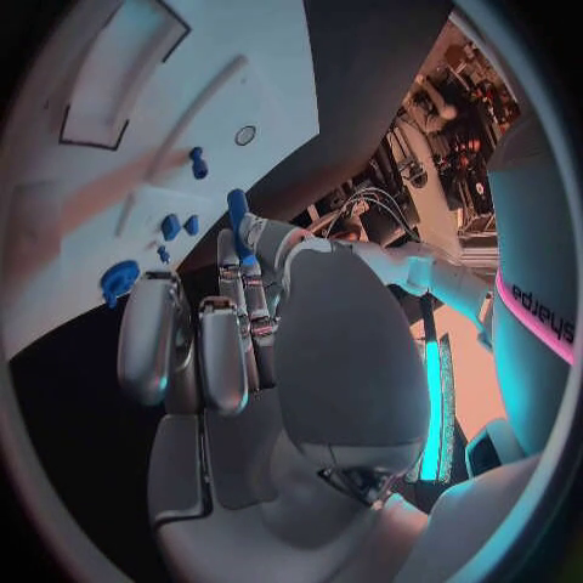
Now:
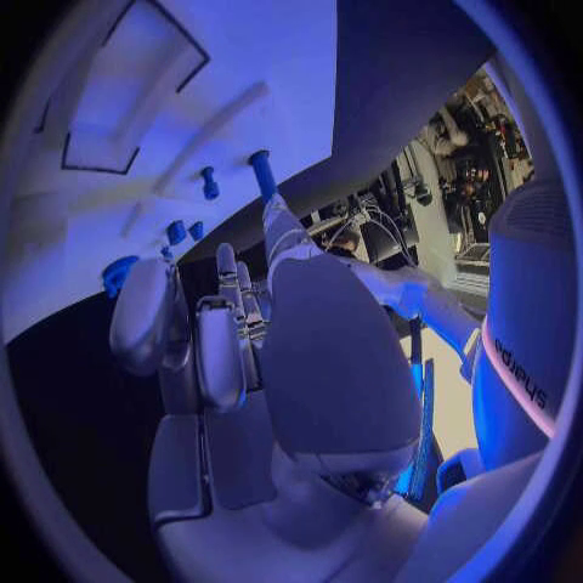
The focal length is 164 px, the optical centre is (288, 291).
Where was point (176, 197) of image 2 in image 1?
[168, 185]
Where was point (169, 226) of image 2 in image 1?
[163, 221]
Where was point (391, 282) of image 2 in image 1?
[396, 258]
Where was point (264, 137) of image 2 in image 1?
[249, 112]
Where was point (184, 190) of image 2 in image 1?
[175, 178]
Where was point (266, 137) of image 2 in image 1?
[251, 112]
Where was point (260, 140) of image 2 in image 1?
[246, 115]
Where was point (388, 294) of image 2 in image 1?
[393, 272]
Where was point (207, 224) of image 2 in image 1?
[201, 217]
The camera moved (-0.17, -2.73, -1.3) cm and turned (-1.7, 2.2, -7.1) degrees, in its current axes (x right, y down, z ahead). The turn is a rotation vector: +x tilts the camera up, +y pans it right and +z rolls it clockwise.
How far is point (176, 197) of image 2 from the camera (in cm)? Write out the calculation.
Match in image 1: (168, 185)
Lens distortion: too large to triangulate
Depth by eye ≈ 12.7 cm
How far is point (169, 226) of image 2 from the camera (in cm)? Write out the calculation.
Match in image 1: (163, 221)
Lens distortion: too large to triangulate
Depth by eye ≈ 16.2 cm
